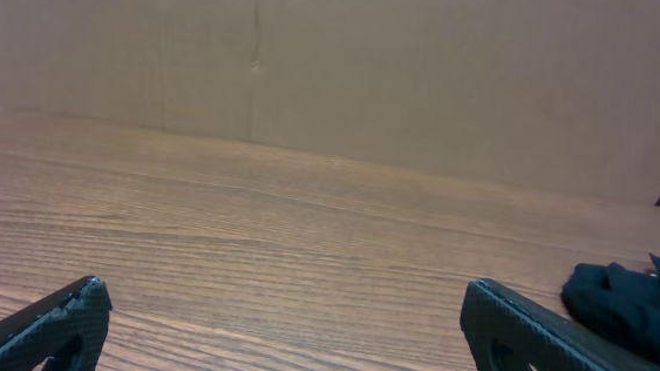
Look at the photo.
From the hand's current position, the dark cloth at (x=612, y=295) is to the right.
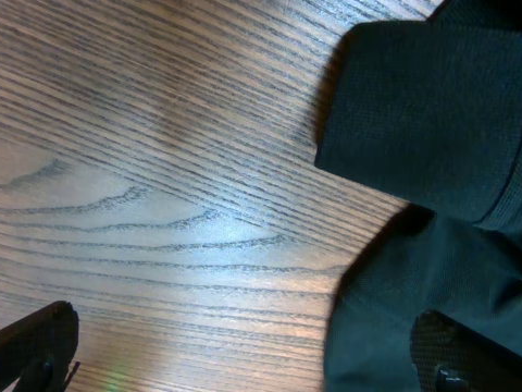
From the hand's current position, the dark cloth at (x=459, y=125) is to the right.
